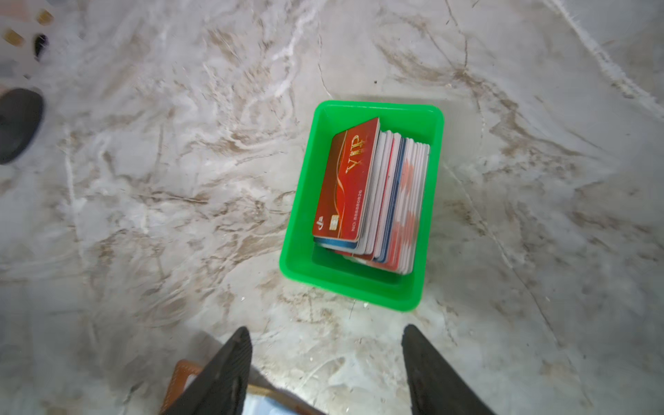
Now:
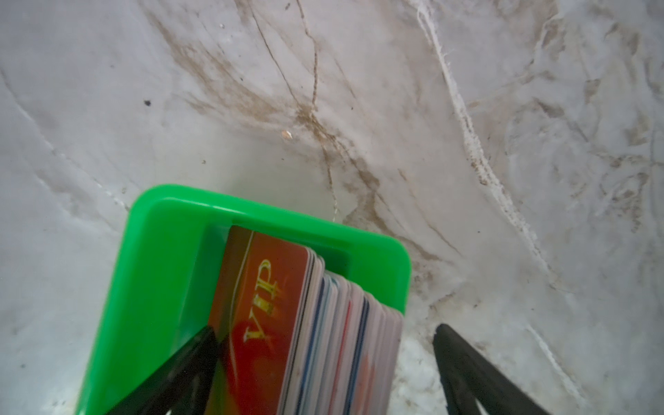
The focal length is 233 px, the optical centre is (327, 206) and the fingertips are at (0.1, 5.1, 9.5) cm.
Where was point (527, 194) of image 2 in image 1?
out of view
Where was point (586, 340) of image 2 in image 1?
out of view
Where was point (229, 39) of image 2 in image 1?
[414, 46]
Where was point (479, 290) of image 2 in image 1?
[634, 181]
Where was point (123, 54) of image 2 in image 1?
[365, 64]
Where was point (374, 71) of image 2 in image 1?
[509, 40]
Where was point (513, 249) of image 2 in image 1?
out of view
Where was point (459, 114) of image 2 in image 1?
[593, 52]
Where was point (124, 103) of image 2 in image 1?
[365, 83]
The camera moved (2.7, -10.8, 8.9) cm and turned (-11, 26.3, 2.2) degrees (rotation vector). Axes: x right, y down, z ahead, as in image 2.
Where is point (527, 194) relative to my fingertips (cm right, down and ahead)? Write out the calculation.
Same point in image 1: out of view, so can't triangulate
Depth by eye ≈ 15.1 cm
Right of the camera ≈ 13.1 cm
Down from the camera ≈ -0.7 cm
Offset = (right, down, depth) − fingertips = (13.1, -0.7, 15.1) − (0.1, 5.1, 9.5) = (13.0, -5.8, 5.6) cm
Between the fingers? no
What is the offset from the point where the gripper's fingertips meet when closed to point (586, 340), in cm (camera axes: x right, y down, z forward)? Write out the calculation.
Same point in image 1: out of view, so can't triangulate
Depth by eye ≈ 15.6 cm
Right of the camera ≈ 17.4 cm
Down from the camera ≈ 8.4 cm
Offset = (right, down, depth) − fingertips = (17.4, 8.4, 15.6) − (0.1, 5.1, 9.5) = (17.3, 3.3, 6.1) cm
Between the fingers? no
